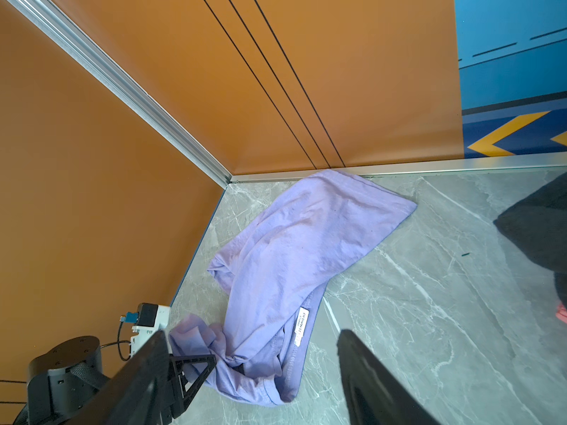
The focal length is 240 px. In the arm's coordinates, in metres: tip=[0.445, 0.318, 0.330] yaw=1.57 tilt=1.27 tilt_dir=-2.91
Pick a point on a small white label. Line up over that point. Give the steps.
Small white label: at (302, 326)
Going straight down, the gripper lands at: (408, 399)
Offset right in the picture ≈ -0.122 m
Offset up in the picture ≈ 0.098 m
Picture right, in the arm's axes = (cos(yaw), sin(yaw)) = (cos(1.57), sin(1.57)) = (0.001, 1.000)
Picture up, in the arm's axes = (-sin(yaw), cos(yaw)) = (-1.000, 0.001)
Move = offset right × picture right + offset up × picture up = -0.122 × (0.001, 1.000) + 0.098 × (-1.000, 0.001) = (-0.098, -0.122) m
New position = tip + move = (0.445, 0.318) + (-0.098, -0.122) = (0.347, 0.196) m
Distance to move = √((-0.098)² + (-0.122)²) = 0.156 m
Lined up before the move (within 0.02 m)? 0.156 ≥ 0.02, so no
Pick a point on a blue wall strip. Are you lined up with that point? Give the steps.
Blue wall strip: at (472, 121)
Going straight down, the gripper lands at: (408, 399)
Offset right in the picture ≈ 0.213 m
Offset up in the picture ≈ 0.283 m
Picture right, in the arm's axes = (cos(yaw), sin(yaw)) = (cos(1.57), sin(1.57)) = (0.001, 1.000)
Picture up, in the arm's axes = (-sin(yaw), cos(yaw)) = (-1.000, 0.001)
Move = offset right × picture right + offset up × picture up = 0.213 × (0.001, 1.000) + 0.283 × (-1.000, 0.001) = (-0.283, 0.213) m
New position = tip + move = (0.445, 0.318) + (-0.283, 0.213) = (0.162, 0.531) m
Distance to move = √((-0.283)² + 0.213²) = 0.354 m
Lined up (within 0.02 m)? 0.354 ≥ 0.02, so no
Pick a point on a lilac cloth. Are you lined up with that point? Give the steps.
Lilac cloth: at (291, 253)
Going straight down, the gripper lands at: (408, 399)
Offset right in the picture ≈ -0.109 m
Offset up in the picture ≈ 0.210 m
Picture right, in the arm's axes = (cos(yaw), sin(yaw)) = (cos(1.57), sin(1.57)) = (0.001, 1.000)
Picture up, in the arm's axes = (-sin(yaw), cos(yaw)) = (-1.000, 0.001)
Move = offset right × picture right + offset up × picture up = -0.109 × (0.001, 1.000) + 0.210 × (-1.000, 0.001) = (-0.210, -0.109) m
New position = tip + move = (0.445, 0.318) + (-0.210, -0.109) = (0.235, 0.209) m
Distance to move = √((-0.210)² + (-0.109)²) = 0.237 m
Lined up (within 0.02 m)? 0.237 ≥ 0.02, so no
